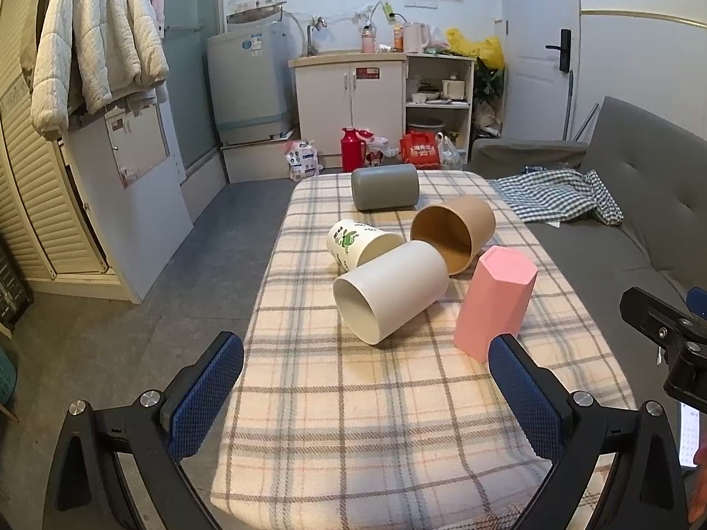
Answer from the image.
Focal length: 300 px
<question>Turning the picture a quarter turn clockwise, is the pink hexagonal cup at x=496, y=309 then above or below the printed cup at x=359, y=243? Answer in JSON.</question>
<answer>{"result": "below"}</answer>
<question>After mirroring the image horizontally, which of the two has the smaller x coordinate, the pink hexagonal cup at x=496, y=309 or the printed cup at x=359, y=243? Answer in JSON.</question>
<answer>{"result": "the pink hexagonal cup"}</answer>
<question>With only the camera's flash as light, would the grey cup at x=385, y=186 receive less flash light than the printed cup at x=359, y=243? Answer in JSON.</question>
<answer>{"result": "yes"}</answer>
